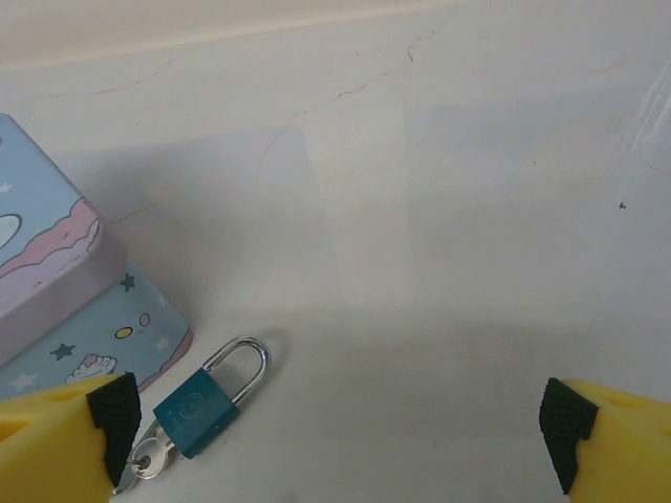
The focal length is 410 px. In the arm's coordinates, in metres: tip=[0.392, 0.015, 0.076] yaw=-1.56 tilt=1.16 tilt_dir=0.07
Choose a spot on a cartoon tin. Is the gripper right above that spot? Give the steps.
Cartoon tin: at (63, 304)
Spot straight below the gripper: (364, 463)
Error right in the picture ≈ -0.088 m
Error up in the picture ≈ 0.034 m
Picture right, in the arm's axes = (cos(yaw), sin(yaw)) = (cos(-1.56), sin(-1.56)) = (0.011, -1.000)
Picture up, in the arm's axes = (-sin(yaw), cos(yaw)) = (1.000, 0.011)
Move = error right * picture right + error up * picture up = -0.088 * (0.011, -1.000) + 0.034 * (1.000, 0.011) = (0.033, 0.088) m
Goal = tip + move = (0.392, 0.015) + (0.033, 0.088) = (0.425, 0.103) m
Length of the move = sqrt(0.033^2 + 0.088^2) = 0.094 m
Lined up (within 0.02 m)? 0.094 >= 0.02, so no
